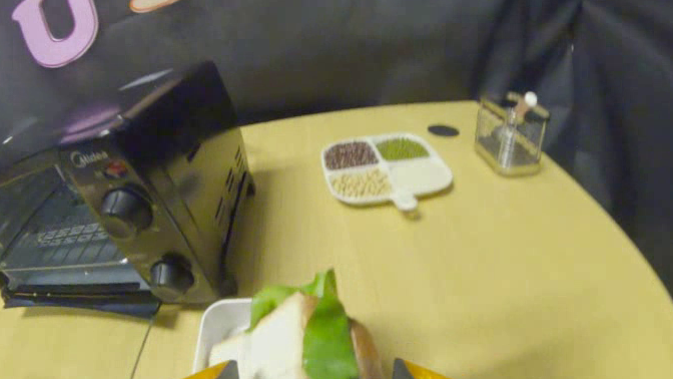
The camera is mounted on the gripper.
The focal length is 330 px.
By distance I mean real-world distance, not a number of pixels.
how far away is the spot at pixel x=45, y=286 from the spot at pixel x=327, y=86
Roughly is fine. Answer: 60 centimeters
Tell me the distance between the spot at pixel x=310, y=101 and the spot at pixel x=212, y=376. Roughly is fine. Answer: 61 centimeters
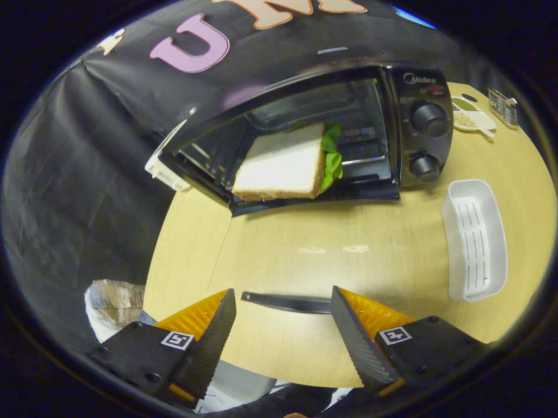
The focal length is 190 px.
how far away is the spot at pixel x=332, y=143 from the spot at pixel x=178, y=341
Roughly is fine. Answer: 24 centimeters
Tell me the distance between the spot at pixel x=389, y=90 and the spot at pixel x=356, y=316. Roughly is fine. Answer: 19 centimeters
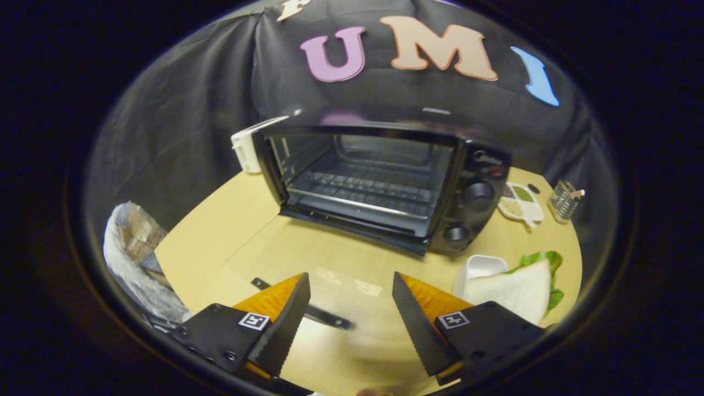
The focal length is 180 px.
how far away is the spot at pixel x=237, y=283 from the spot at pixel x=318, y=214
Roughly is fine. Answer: 21 centimeters
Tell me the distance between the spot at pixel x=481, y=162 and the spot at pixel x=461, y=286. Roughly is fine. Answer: 17 centimeters
